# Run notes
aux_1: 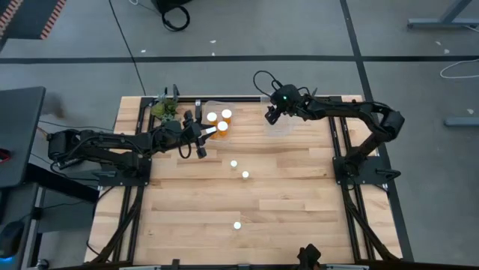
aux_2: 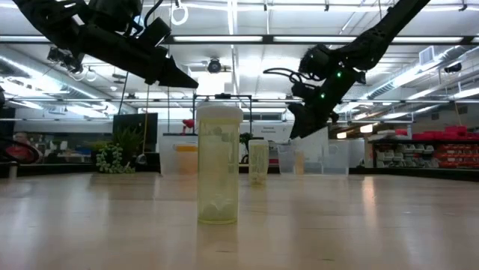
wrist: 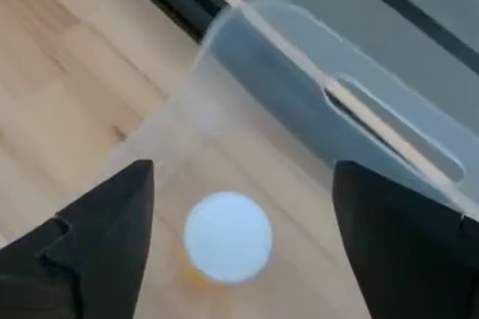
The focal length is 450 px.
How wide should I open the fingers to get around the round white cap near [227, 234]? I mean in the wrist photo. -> I'd estimate 1.0 inches.
